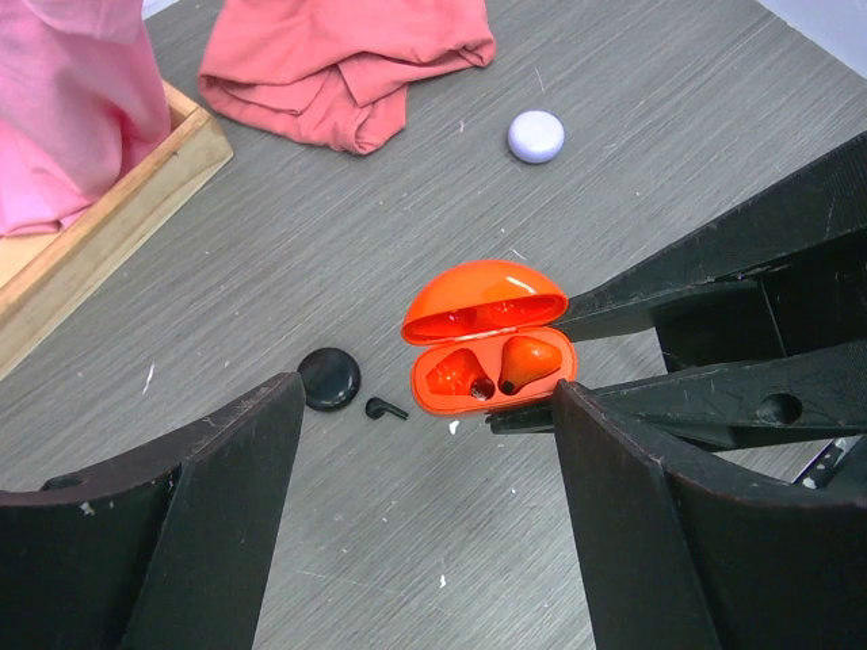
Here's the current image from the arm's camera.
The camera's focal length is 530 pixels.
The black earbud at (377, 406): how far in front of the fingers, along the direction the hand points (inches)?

4.8 inches

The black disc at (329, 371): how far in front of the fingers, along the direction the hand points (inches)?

5.6 inches

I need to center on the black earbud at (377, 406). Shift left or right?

left

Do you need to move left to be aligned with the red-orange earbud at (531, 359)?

nope

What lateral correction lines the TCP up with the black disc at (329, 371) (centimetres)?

left 7.5 centimetres

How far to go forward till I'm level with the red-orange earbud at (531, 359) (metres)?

0.006 metres

